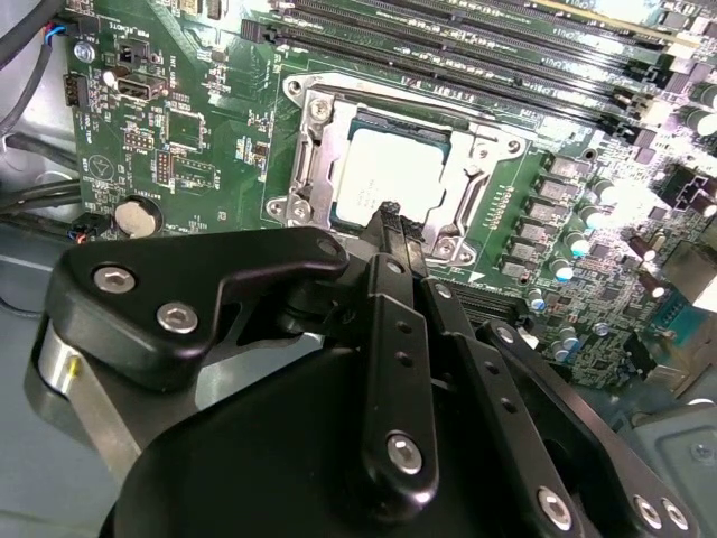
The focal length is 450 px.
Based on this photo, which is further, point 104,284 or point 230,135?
point 230,135

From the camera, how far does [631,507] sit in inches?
2.96

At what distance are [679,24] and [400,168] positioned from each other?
0.11m

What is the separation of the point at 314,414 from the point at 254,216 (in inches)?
6.14

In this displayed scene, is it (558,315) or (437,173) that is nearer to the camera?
(437,173)

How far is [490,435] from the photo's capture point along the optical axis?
7.4 cm

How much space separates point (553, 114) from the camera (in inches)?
6.95

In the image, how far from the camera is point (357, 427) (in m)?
0.07

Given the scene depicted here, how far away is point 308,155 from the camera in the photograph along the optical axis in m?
0.19

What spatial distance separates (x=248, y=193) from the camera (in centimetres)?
20.8

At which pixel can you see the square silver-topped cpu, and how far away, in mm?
(387, 174), 189 mm

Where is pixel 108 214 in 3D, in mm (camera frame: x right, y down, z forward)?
(-124, -26, 221)

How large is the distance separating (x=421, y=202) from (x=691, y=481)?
0.504 feet

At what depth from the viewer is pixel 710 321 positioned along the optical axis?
0.20m

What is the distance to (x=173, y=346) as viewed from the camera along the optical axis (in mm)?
67

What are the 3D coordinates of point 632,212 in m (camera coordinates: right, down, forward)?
(0.123, -0.024, 0.196)

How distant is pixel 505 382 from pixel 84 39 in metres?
0.20

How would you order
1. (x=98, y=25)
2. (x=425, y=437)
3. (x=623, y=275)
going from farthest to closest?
1. (x=623, y=275)
2. (x=98, y=25)
3. (x=425, y=437)

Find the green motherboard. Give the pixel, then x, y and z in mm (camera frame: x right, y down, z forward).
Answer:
(202,133), at (-68, -59, 195)
